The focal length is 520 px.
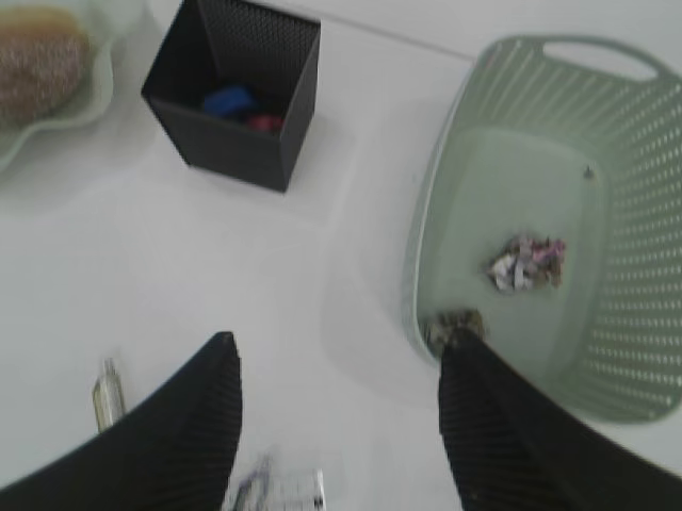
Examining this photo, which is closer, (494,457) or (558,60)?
(494,457)

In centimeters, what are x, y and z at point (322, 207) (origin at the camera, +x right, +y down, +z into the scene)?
(-1.4, -2.0, 36.2)

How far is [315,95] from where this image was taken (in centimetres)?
34.8

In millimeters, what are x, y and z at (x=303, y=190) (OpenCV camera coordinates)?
(-28, -32, 364)

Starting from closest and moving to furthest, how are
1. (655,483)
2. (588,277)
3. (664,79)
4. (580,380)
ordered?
(655,483) → (664,79) → (580,380) → (588,277)

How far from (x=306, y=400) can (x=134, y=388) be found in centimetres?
10.7

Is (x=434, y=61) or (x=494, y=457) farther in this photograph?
(x=434, y=61)

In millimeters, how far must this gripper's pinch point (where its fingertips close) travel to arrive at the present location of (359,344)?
228

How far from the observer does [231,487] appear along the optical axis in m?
0.318

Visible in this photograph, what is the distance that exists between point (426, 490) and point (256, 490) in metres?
0.105

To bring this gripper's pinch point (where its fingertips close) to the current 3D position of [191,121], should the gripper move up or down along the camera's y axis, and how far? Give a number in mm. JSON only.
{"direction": "up", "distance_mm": 83}

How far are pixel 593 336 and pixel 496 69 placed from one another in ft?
0.595

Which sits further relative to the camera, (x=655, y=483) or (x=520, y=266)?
(x=520, y=266)

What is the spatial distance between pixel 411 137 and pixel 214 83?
5.56 inches

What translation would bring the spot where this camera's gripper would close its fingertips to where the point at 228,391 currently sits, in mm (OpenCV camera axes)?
(-22, 6, -16)

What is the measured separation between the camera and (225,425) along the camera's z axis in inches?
4.04

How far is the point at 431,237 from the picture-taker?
359mm

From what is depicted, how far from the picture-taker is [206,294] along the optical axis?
13.52 inches

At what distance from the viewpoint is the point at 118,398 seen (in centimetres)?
32.1

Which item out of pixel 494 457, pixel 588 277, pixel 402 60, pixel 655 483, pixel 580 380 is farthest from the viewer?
pixel 402 60

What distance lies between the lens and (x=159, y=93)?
10.74 inches

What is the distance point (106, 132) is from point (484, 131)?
0.266 meters

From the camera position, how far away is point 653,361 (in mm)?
288

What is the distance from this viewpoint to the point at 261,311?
34.4cm

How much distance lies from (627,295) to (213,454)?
0.308m

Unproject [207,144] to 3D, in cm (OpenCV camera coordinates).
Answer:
(-7.7, -5.2, 29.9)

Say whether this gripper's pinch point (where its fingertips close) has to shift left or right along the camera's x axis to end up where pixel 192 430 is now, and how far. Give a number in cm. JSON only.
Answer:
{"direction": "left", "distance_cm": 2.3}
